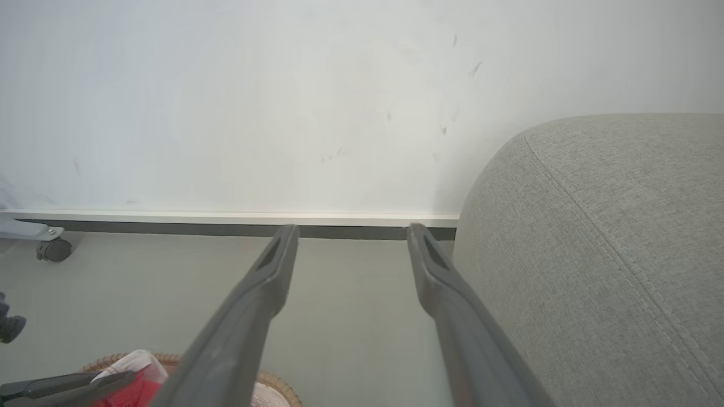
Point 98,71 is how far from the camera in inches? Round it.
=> It's about 17 inches away.
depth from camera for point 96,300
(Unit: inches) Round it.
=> 21 inches, roughly.
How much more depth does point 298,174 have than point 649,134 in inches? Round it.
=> My estimate is 12 inches.
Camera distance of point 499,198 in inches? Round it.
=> Point 499,198 sits about 11 inches away.
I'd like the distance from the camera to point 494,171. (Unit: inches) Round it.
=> 12 inches.
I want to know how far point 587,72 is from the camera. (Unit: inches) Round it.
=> Depth: 14 inches.
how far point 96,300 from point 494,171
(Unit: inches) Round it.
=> Best guess: 30 inches.
